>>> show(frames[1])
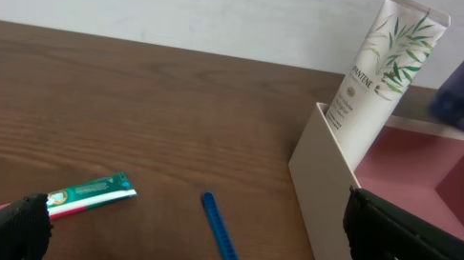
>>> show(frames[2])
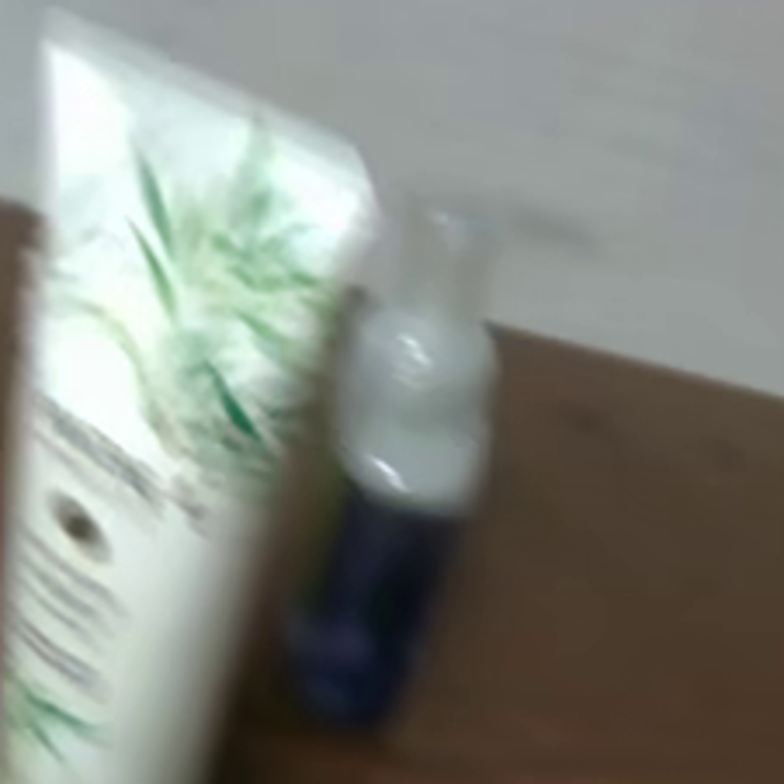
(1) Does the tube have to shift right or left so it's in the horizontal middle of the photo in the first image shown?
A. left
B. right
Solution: A
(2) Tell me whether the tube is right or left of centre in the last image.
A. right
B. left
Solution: B
